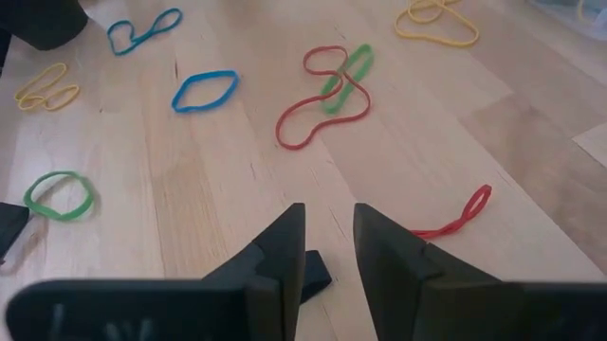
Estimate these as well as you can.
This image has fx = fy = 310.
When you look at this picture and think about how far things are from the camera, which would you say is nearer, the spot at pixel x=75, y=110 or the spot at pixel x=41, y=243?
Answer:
The spot at pixel x=41, y=243
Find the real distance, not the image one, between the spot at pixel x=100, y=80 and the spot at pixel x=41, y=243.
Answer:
19.5 cm
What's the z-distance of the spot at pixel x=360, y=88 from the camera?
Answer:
25.9 cm
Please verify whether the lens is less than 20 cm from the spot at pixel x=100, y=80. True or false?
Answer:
False
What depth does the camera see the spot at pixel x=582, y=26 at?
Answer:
23.6 cm
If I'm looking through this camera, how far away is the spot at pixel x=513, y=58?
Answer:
24.1 cm
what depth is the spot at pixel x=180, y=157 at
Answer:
26.5 cm
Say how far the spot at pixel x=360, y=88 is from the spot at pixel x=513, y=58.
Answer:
12.1 cm
